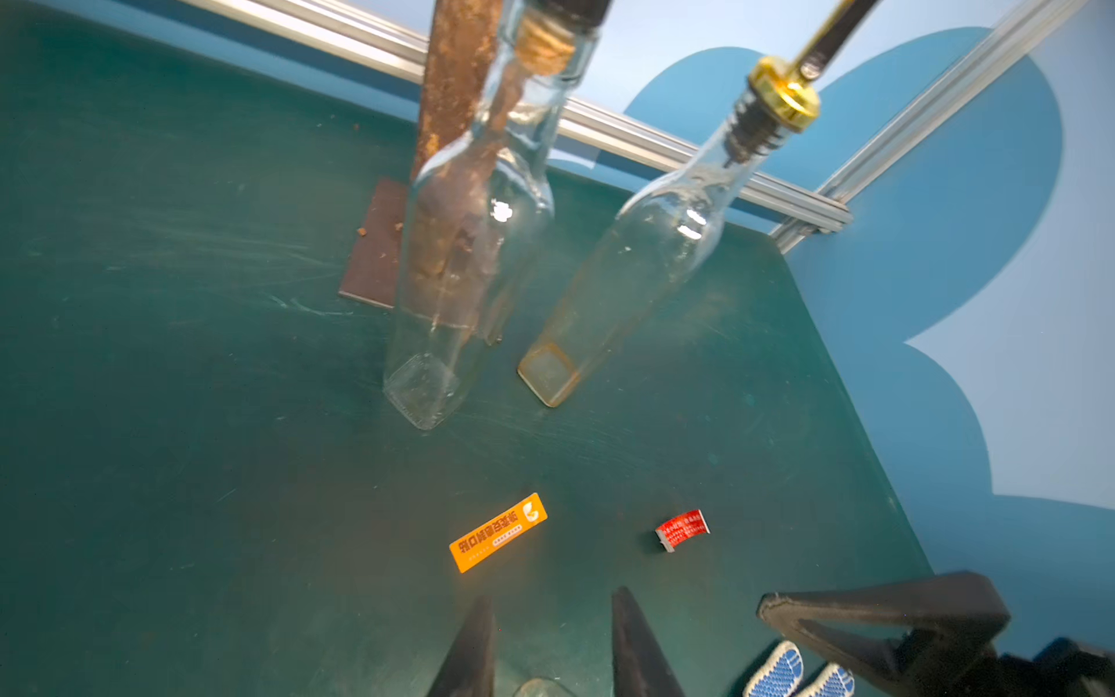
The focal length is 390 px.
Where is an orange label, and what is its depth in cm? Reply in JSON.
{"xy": [489, 538], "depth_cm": 29.2}
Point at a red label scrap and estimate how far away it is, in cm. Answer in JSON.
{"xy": [679, 528], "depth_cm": 35.4}
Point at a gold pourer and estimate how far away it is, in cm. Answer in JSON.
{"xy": [780, 81], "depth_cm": 16.2}
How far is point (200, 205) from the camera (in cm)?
30.4
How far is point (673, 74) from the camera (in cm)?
47.2
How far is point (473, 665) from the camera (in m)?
0.072
